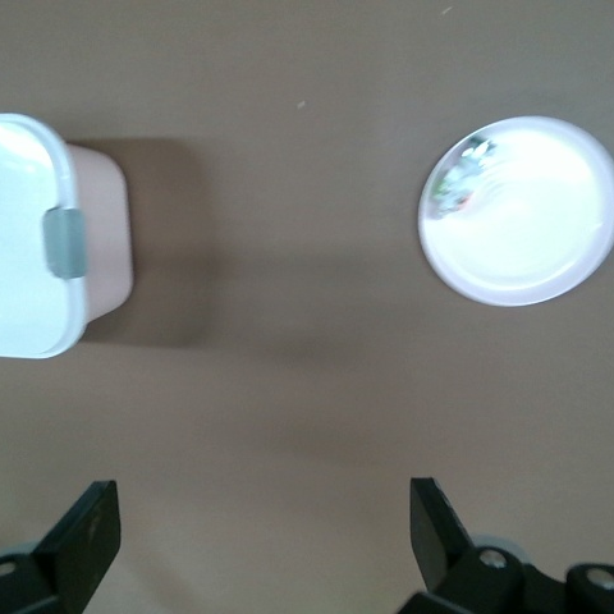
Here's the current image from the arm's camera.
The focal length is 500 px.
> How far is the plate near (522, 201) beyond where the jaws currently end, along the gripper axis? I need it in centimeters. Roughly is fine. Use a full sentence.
Measured along the approach axis, the fingertips are short of the plate near (522, 201) by 35 centimeters.
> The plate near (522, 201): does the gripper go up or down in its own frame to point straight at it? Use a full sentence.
To aim directly at the plate near (522, 201), the end effector must shift, in its own frame, up.
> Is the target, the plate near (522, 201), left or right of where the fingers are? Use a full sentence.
With respect to the fingers, the plate near (522, 201) is located on the right.
